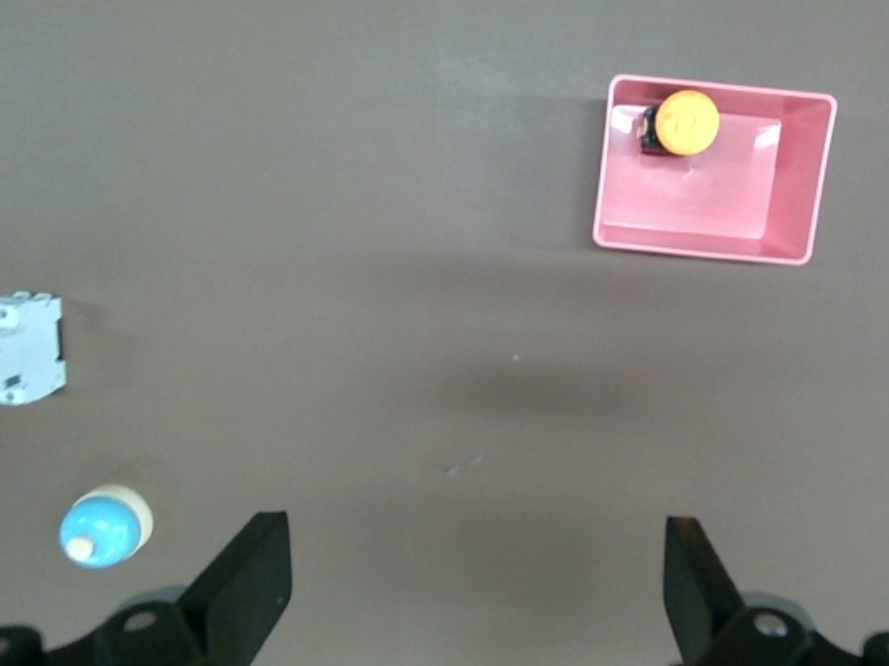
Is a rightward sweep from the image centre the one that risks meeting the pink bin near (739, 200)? Yes
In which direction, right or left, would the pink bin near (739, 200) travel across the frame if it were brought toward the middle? Left
